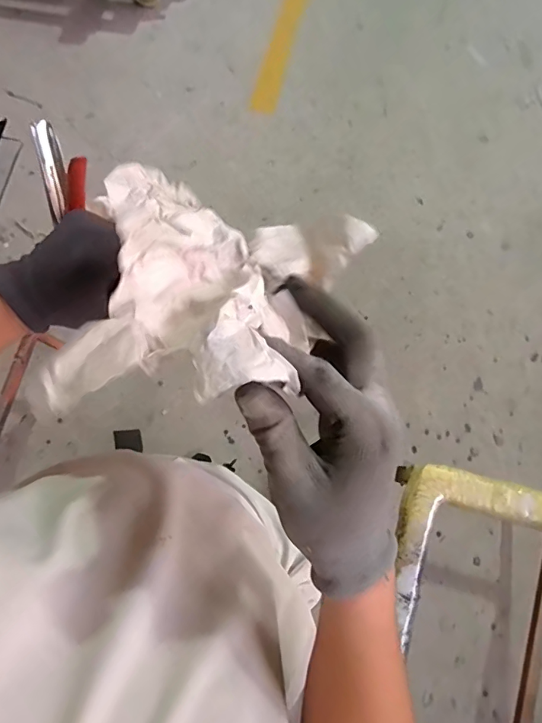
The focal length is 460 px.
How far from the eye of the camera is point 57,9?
7.071 ft

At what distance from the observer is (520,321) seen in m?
1.642

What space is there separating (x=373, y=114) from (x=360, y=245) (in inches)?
74.03

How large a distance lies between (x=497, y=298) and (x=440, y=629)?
3.759 feet

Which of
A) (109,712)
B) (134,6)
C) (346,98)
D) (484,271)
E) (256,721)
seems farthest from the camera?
(134,6)

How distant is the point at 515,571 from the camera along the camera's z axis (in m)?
1.536

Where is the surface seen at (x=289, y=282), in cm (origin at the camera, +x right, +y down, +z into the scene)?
(1.1, -4.7, 27.4)

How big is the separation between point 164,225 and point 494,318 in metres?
1.635

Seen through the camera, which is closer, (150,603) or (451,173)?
(150,603)

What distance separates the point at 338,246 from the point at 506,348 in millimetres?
1560

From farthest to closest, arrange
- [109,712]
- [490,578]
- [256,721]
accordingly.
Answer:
[490,578], [256,721], [109,712]

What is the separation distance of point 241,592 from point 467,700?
1.490 m

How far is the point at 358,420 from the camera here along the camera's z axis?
0.237 metres

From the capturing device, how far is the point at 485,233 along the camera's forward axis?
5.684 feet

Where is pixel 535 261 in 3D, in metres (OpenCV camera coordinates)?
(0.971, -0.366, 1.702)

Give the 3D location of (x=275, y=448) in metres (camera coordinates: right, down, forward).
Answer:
(0.002, 0.046, 0.242)

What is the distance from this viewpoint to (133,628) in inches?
11.28

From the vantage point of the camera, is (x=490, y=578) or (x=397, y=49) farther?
(x=397, y=49)

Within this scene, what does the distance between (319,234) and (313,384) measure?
0.338 ft

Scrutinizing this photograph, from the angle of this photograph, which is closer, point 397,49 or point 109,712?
point 109,712

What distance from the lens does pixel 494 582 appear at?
4.851 feet

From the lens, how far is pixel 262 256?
0.288m

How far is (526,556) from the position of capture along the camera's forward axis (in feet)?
4.949
